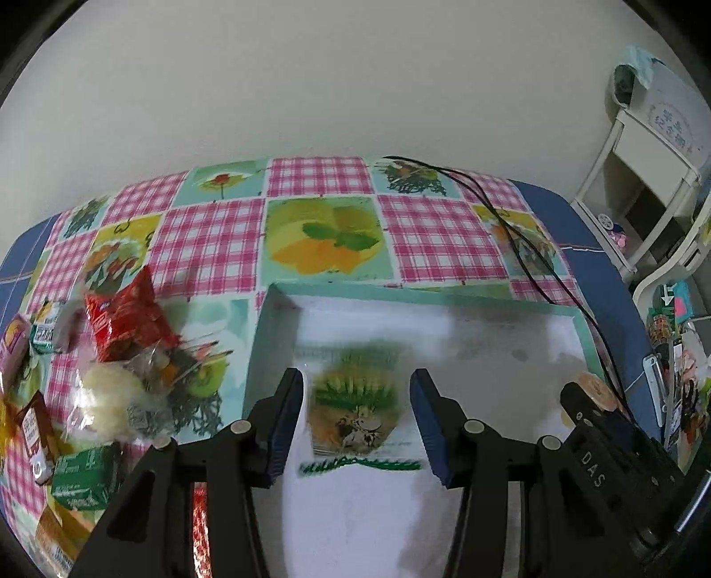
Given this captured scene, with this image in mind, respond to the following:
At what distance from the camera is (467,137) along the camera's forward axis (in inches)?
13.30

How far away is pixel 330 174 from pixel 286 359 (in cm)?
23.5

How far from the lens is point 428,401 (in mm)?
86

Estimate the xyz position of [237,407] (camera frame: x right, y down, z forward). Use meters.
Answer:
(-0.080, 0.069, 0.166)

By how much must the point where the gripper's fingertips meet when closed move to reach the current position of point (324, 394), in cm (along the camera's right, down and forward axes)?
(-2.0, 2.4, 4.5)

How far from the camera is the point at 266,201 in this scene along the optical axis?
0.27 metres

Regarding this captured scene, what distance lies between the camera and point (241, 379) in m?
0.18

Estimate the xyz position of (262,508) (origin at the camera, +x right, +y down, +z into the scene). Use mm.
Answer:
(-57, 125, 127)

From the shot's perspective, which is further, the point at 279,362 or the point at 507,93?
the point at 507,93

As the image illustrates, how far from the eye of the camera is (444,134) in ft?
1.09

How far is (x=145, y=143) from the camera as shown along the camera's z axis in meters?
0.25

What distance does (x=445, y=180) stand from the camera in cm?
33.5

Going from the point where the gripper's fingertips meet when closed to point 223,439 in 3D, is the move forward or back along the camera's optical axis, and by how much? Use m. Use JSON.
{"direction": "back", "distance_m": 0.065}

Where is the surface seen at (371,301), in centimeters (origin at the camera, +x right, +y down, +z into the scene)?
(1.2, -0.3, 20.2)

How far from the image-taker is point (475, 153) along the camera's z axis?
1.180ft

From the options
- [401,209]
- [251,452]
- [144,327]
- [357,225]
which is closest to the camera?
[251,452]

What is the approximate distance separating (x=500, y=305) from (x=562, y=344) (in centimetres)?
9.8

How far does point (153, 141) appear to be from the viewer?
0.25 m

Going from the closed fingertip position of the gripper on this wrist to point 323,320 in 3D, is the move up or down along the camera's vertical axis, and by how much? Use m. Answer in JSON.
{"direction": "up", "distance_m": 0.024}

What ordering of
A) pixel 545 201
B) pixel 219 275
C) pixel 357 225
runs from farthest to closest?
1. pixel 545 201
2. pixel 357 225
3. pixel 219 275

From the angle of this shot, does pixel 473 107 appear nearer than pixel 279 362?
No

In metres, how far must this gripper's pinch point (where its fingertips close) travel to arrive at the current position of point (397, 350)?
0.07

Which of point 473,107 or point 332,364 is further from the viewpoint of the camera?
point 473,107

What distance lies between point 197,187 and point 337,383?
290 mm

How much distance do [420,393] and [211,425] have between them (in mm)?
145

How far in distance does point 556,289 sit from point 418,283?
7.23 inches

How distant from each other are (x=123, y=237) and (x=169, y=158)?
13.8cm
